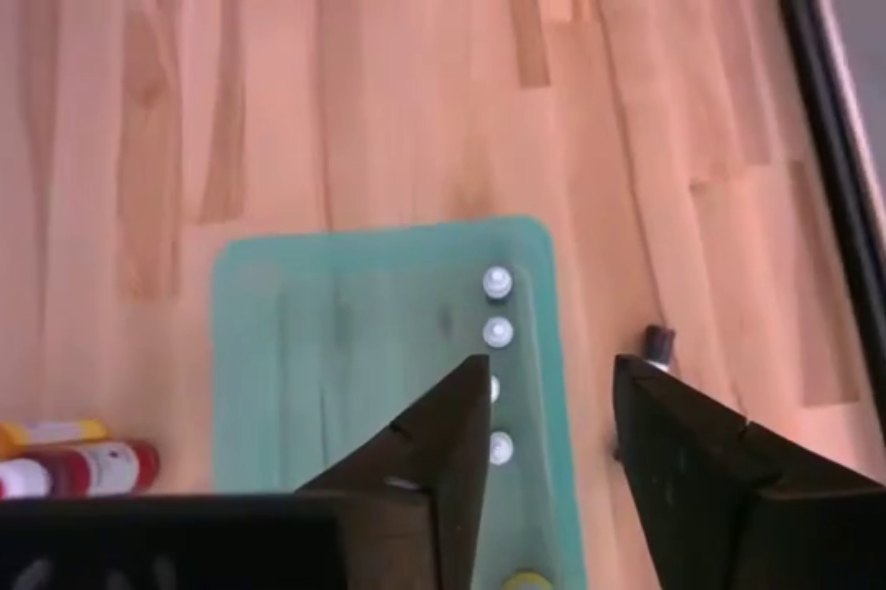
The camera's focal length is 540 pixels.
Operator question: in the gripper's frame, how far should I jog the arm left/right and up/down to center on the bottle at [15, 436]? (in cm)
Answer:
left: 26.3 centimetres; down: 10.8 centimetres
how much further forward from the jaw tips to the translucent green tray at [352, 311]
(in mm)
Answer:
230 millimetres
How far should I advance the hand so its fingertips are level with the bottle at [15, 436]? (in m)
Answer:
0.130 metres
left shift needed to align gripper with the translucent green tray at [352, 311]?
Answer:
yep
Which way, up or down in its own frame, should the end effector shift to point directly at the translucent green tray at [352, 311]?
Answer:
down
